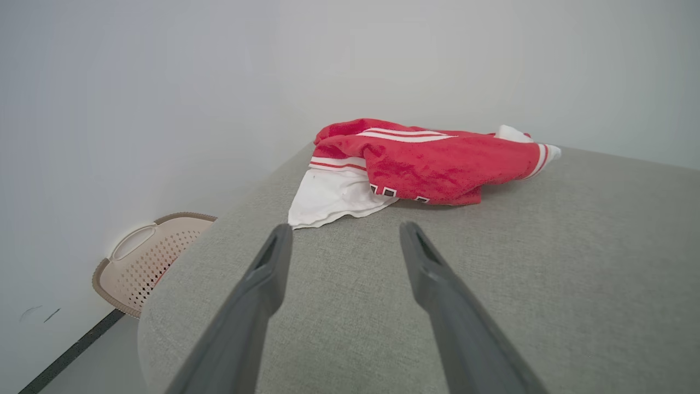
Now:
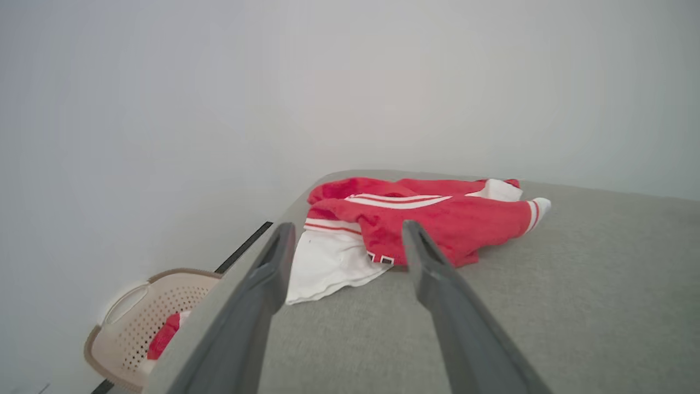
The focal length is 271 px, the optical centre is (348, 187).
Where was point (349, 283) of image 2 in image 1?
[350, 213]
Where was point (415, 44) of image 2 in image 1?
out of view
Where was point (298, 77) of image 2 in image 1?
[310, 20]
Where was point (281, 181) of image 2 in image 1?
[287, 133]
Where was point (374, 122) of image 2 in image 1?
[386, 72]
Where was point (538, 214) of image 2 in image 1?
[547, 156]
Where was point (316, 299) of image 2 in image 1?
[317, 225]
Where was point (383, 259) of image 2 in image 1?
[385, 191]
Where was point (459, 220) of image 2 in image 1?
[466, 155]
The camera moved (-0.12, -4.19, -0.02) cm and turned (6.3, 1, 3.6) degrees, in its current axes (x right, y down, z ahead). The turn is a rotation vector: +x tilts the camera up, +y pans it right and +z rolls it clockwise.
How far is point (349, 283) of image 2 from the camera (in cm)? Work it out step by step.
In image 1: (350, 213)
Lens distortion: small
Without the rotation = (350, 213) rotated by (-6.3, -1, -3.6) degrees = (348, 243)
Shift in y = 243 - 283 = -40 px
Pixels from centre = 243 - 187 = 56 px
Depth = (focal length · move down - pixels from centre · move ahead) / shift = (271 · (-4.19) - 56 · (-0.02)) / (-40) = (-1135.49 - (-1.12)) / (-40) = -1134.37 / (-40) = 28.4 cm
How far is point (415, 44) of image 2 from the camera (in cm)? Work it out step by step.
In image 1: out of view, so can't triangulate
Depth ≈ 53.1 cm
